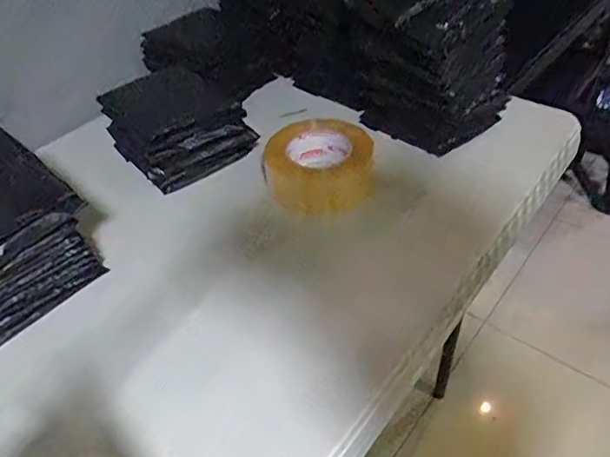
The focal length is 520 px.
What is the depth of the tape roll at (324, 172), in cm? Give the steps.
Edge pixels: (262, 166), (373, 166)
Real span ≈ 13.9 cm
Span in pixels = 373 - 262 = 111 px
Depth = focal length · real span / span in pixels = 520 · 13.9 / 111 = 65.1 cm
